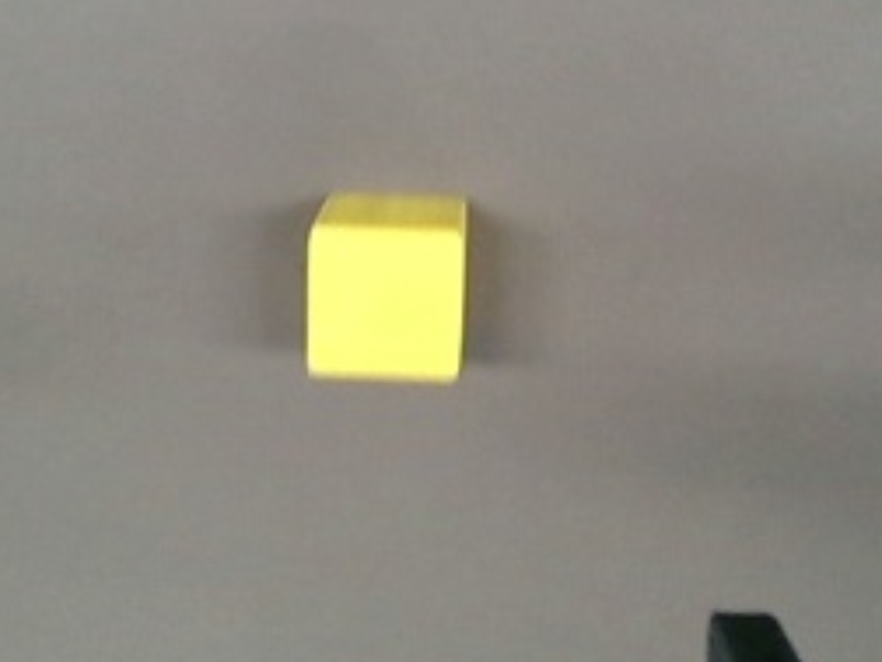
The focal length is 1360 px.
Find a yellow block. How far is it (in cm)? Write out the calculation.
Location: (383, 250)
Edge pixels: (308, 284), (462, 289)
Apparent size = √((462 - 308)² + (289 - 284)²) = 154 px
Real size ≈ 4.9 cm
Depth = focal length · real size / apparent size = 1360 · 4.9 / 154 = 43.3 cm
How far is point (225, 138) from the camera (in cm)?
47.9
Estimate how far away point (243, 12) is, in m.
0.470
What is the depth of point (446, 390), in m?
0.491
